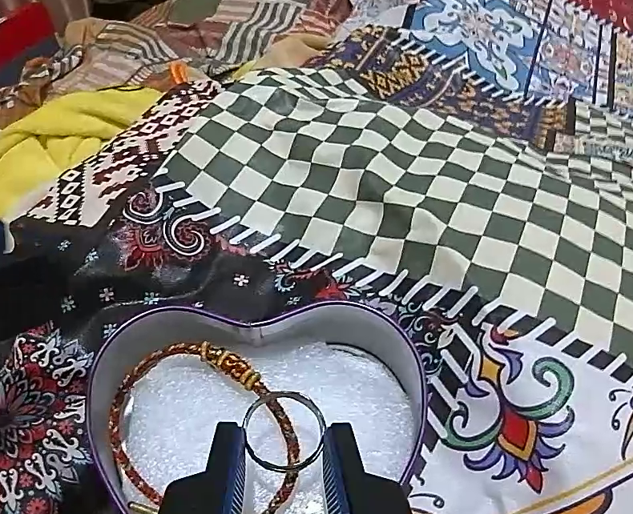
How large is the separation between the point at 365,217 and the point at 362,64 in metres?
0.24

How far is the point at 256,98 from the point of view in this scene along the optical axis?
258 millimetres

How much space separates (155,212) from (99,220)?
0.04 m

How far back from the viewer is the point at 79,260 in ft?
0.65

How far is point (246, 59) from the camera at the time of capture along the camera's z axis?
80.3 centimetres

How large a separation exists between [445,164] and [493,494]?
0.14m

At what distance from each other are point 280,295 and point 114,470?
0.315ft

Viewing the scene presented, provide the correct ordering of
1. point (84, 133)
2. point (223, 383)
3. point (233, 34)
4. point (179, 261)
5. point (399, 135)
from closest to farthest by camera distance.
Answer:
point (223, 383) < point (179, 261) < point (399, 135) < point (84, 133) < point (233, 34)

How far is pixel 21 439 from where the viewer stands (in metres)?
0.15

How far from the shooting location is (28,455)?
146 mm

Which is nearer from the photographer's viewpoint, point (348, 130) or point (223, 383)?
point (223, 383)

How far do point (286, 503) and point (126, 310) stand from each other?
4.19 inches

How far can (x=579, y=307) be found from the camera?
16.1cm

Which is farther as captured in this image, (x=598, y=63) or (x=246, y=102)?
(x=598, y=63)

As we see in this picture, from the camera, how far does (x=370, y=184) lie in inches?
8.32

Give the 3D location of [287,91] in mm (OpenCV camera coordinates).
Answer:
(-15, -91, 262)

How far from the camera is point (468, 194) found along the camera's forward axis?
0.20 metres

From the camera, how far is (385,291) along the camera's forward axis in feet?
0.63

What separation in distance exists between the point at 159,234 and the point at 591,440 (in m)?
0.18

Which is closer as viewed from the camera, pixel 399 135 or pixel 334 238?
pixel 334 238

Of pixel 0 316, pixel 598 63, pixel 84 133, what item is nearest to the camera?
pixel 0 316

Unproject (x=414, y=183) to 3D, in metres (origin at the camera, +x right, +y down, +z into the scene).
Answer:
(0.043, -0.033, 0.214)

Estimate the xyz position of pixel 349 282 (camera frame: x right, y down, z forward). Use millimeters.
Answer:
(13, 10, 194)
